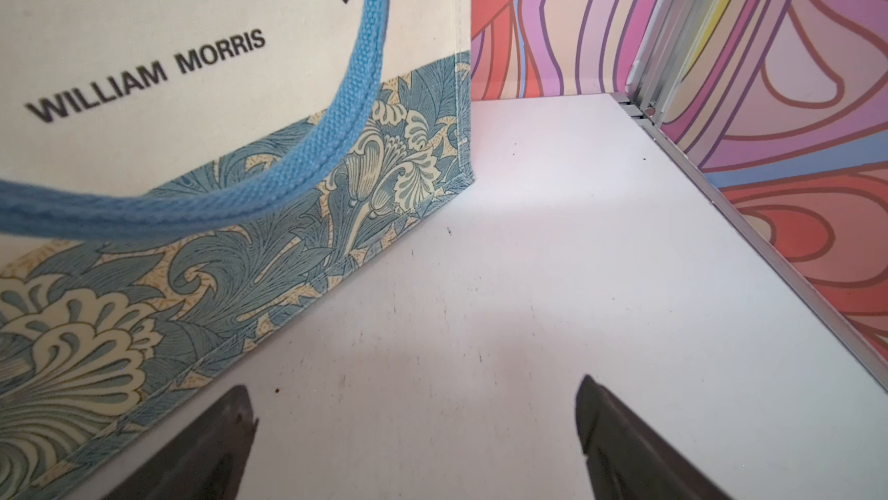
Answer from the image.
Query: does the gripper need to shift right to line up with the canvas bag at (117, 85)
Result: no
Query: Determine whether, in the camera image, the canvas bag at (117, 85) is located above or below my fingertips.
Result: above
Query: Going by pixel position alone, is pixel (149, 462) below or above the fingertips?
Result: below
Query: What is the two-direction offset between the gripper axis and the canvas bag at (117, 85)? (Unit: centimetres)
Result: left by 9.9 cm, then up by 7.1 cm
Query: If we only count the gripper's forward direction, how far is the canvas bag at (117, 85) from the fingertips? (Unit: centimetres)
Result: 5.2 cm
